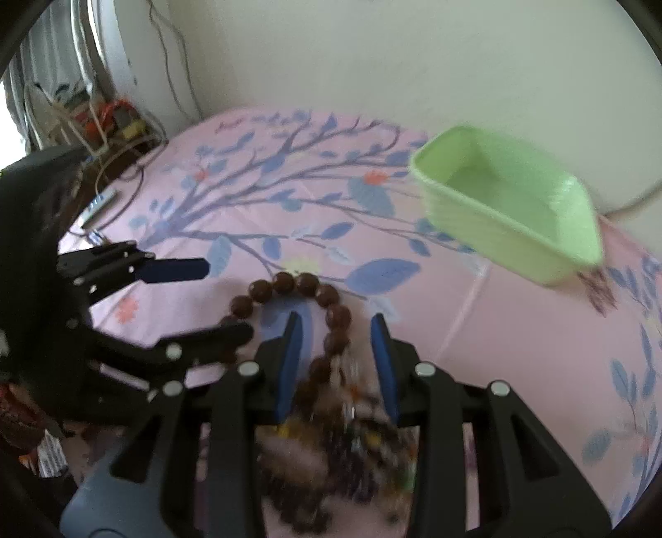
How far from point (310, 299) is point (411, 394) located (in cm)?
11.2

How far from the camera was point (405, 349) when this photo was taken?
3.67 inches

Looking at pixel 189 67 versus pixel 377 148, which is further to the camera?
pixel 189 67

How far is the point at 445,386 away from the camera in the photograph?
0.223 ft

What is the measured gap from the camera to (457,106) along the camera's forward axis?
0.245m

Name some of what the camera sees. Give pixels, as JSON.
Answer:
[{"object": "small remote", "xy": [97, 207]}]

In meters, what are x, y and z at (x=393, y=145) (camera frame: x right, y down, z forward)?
(0.076, -0.152, 0.305)

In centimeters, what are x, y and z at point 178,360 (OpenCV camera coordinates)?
(-7.2, 4.5, 9.4)

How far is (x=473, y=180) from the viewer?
24.2cm

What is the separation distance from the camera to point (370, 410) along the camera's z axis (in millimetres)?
114

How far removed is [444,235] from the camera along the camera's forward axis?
7.87 inches

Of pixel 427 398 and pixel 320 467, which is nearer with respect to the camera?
pixel 427 398

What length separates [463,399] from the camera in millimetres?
66

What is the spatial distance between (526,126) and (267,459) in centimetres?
38.0

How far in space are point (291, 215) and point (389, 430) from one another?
190 mm

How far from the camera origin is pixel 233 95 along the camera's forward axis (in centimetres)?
45.4

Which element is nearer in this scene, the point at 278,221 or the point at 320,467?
the point at 320,467

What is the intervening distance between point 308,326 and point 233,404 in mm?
102
